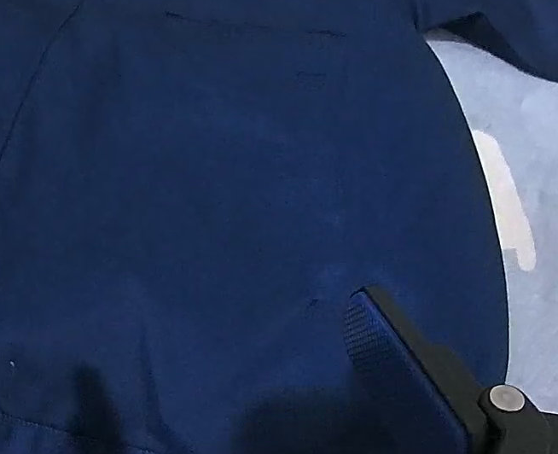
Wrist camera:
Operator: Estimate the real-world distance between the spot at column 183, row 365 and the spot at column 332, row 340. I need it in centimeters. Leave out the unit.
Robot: 6
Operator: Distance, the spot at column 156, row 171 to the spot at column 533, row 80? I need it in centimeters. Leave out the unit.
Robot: 38
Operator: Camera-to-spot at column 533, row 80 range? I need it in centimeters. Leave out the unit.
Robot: 43
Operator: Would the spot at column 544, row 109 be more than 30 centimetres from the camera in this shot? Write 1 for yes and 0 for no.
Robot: 1
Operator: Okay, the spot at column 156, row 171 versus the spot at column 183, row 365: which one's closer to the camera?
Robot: spot at column 183, row 365
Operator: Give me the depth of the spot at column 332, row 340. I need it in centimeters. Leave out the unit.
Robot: 19
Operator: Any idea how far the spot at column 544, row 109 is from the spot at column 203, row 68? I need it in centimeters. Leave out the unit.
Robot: 31
